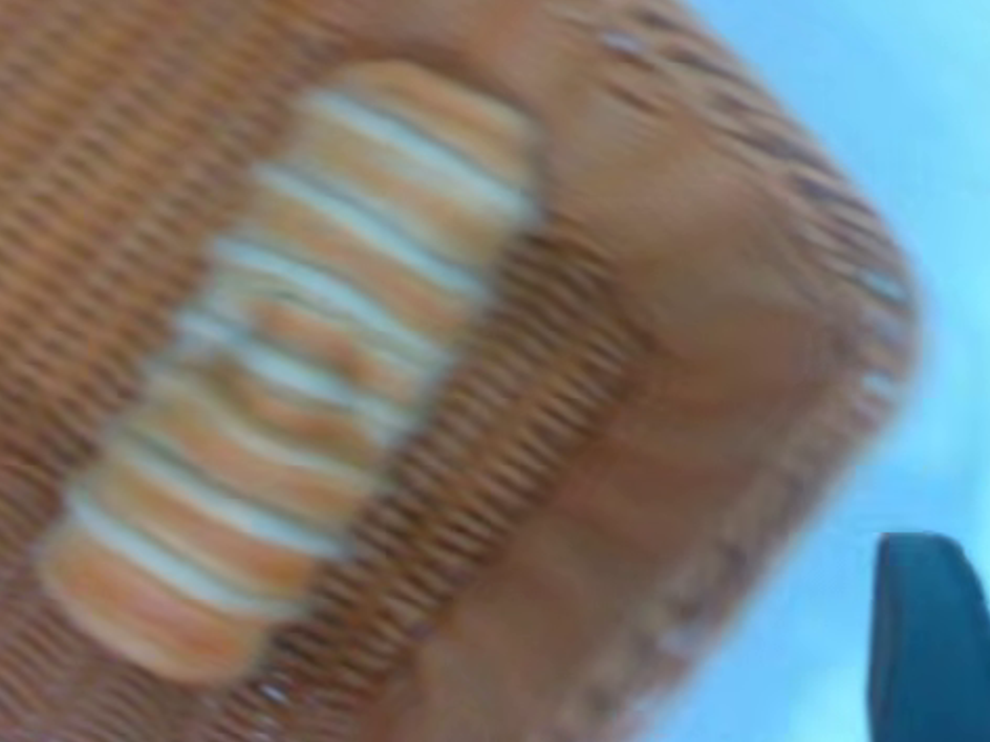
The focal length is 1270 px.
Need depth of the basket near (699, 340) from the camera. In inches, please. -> 12.6 in
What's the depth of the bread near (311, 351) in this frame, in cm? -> 28.5 cm
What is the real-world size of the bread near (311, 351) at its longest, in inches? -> 5.8 in
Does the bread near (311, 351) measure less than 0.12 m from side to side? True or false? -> true
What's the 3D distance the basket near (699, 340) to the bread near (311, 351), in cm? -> 9.5 cm
